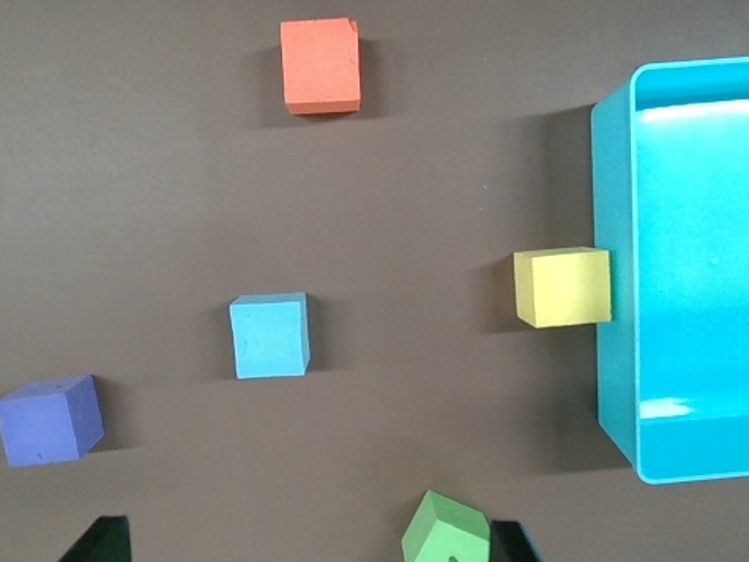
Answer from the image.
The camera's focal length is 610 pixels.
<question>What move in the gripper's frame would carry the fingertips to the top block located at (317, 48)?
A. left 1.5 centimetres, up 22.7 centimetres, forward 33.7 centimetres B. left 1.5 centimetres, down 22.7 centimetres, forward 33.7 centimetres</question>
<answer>A</answer>
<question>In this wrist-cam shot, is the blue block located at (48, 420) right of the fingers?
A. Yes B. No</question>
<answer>B</answer>
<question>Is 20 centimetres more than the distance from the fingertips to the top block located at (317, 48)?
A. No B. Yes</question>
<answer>A</answer>
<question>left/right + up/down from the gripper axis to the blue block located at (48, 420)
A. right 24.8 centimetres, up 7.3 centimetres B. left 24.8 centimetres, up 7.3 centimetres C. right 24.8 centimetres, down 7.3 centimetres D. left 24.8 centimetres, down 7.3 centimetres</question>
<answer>D</answer>
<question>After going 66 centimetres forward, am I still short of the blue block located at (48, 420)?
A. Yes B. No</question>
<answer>B</answer>
